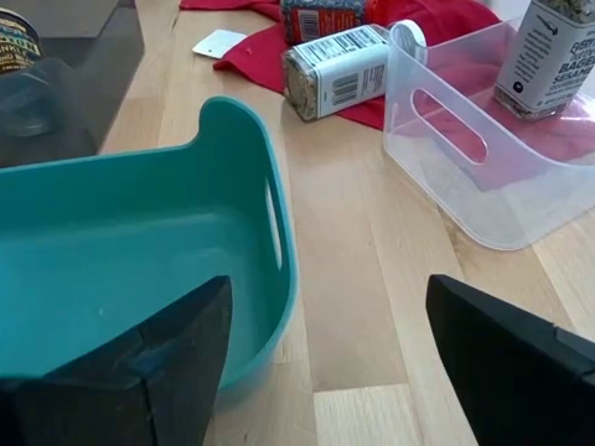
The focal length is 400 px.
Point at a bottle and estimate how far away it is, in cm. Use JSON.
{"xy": [554, 50], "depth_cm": 25.7}
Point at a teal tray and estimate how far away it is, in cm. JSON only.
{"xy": [84, 248], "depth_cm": 24.3}
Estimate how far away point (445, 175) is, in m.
0.242
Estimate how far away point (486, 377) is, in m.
0.080
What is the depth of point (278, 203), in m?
0.166
